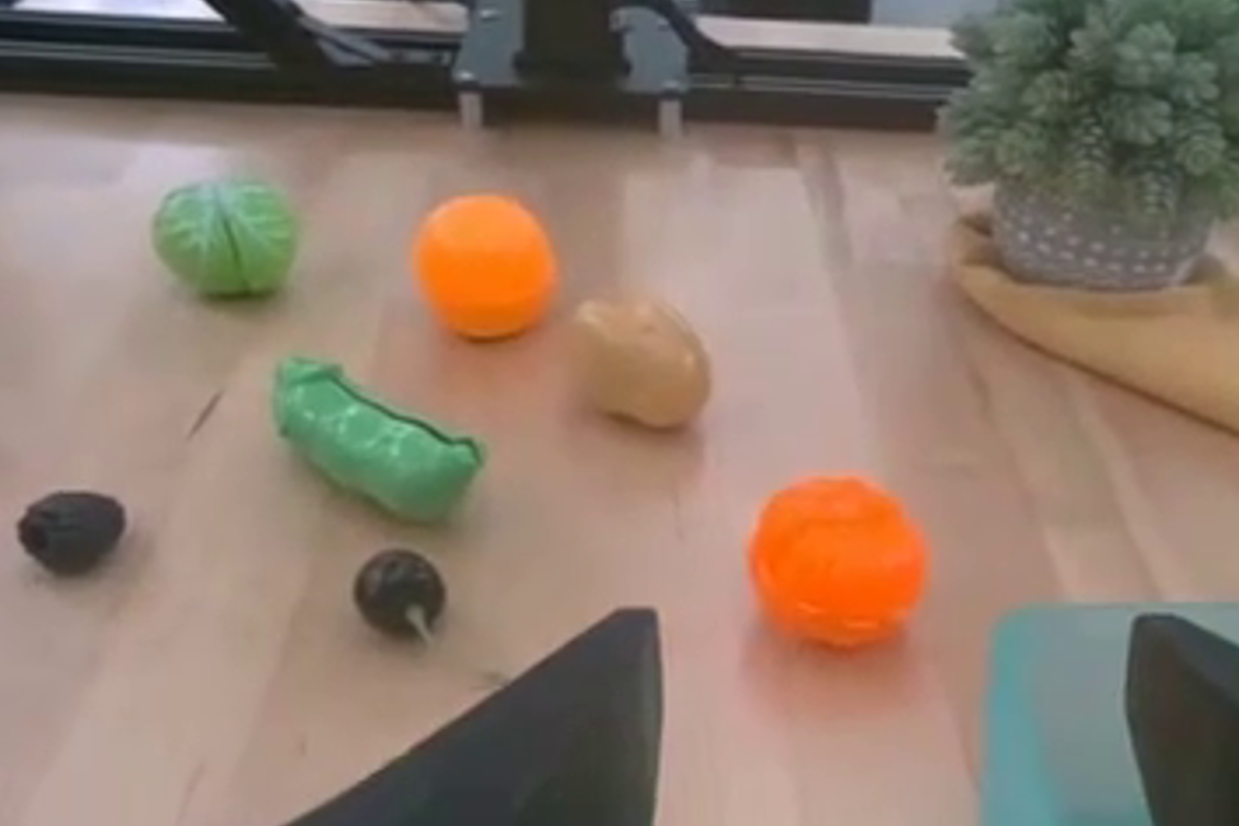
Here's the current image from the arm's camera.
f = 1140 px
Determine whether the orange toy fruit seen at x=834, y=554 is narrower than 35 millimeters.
nope
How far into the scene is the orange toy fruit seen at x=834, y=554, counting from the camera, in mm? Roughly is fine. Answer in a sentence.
The orange toy fruit seen at x=834, y=554 sits about 320 millimeters away.
